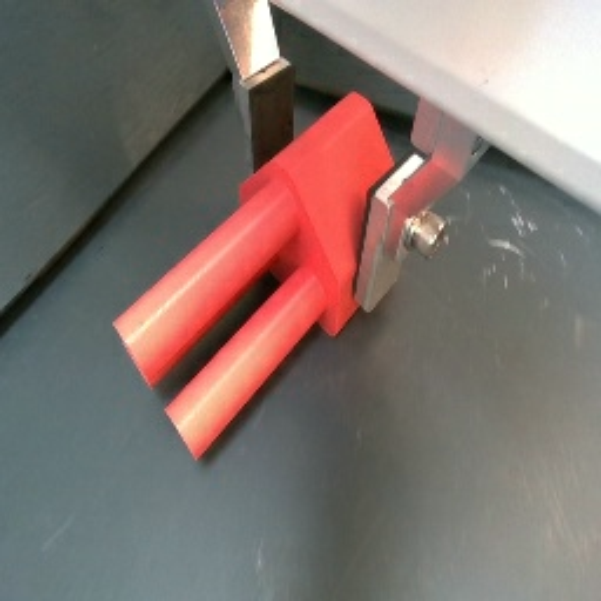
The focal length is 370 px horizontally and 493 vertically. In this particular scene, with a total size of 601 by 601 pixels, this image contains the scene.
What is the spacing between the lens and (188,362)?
14.5 centimetres

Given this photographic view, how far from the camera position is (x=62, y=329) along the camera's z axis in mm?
155

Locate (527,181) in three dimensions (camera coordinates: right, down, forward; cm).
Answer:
(11.6, -4.5, 18.0)

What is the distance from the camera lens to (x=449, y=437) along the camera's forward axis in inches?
4.88

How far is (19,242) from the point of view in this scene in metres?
0.157

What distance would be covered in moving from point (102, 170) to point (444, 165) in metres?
0.158

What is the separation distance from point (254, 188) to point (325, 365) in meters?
0.059

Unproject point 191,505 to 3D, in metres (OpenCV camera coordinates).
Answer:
(-0.033, 0.050, 0.119)

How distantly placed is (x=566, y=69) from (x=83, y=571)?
149 millimetres

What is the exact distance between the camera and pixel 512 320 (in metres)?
0.144

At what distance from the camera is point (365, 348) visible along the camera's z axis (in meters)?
0.142

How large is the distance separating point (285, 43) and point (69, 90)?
121mm

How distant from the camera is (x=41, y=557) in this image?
0.375 ft

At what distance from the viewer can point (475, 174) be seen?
7.29 inches

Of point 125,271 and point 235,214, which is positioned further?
point 125,271

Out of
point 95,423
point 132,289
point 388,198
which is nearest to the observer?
point 388,198

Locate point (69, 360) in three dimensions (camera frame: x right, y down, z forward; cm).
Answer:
(-9.1, 1.7, 14.8)

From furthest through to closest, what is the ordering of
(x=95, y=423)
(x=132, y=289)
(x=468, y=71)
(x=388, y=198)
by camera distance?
1. (x=132, y=289)
2. (x=95, y=423)
3. (x=388, y=198)
4. (x=468, y=71)

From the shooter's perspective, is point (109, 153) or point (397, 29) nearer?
point (397, 29)

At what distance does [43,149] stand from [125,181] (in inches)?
1.44

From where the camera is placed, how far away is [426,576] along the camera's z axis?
106mm

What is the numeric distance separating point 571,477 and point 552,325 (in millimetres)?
46

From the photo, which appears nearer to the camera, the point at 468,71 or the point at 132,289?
the point at 468,71
